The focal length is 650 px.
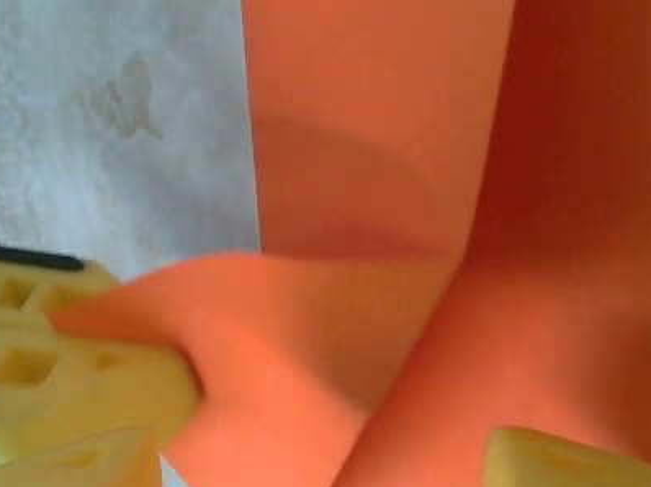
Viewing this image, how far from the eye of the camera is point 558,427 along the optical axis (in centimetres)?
10.5

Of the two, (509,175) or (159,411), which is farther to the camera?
(159,411)

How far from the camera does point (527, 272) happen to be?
0.103 m

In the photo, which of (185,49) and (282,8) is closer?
(282,8)

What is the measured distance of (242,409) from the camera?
0.475 ft

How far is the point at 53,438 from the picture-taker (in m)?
0.110

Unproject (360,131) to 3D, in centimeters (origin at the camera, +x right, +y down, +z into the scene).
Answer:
(0.7, -2.2, 12.7)

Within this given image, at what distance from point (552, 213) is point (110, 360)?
85mm

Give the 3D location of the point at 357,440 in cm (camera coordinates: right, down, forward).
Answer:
(0.7, 4.3, 14.4)

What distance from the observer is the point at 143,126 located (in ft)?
0.688

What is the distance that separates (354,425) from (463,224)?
5.4 cm

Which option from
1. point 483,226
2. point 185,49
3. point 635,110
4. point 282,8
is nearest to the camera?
point 635,110

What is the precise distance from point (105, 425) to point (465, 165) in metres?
0.078

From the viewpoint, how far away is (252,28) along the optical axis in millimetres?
149

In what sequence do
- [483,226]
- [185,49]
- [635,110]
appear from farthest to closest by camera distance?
[185,49]
[483,226]
[635,110]

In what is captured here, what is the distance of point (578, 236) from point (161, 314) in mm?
81

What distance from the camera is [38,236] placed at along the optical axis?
13.67 inches

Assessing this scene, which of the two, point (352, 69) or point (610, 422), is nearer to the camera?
point (610, 422)

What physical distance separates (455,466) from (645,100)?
0.077 meters

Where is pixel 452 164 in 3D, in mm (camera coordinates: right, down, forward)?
(22, -14, 111)

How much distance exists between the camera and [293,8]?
5.32 inches

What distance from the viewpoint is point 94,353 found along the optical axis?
0.412 feet

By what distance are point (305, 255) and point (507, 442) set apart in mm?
77
